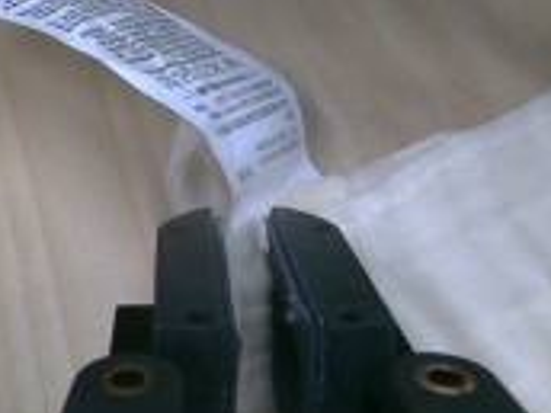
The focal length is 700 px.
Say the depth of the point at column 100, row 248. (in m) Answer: 0.125 meters
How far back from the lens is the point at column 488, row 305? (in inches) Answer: 4.6 inches
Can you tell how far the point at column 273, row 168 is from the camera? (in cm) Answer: 11.5 centimeters
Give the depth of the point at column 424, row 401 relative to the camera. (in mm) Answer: 69 millimeters
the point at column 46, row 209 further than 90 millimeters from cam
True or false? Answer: True
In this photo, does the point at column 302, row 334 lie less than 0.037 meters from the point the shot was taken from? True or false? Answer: False
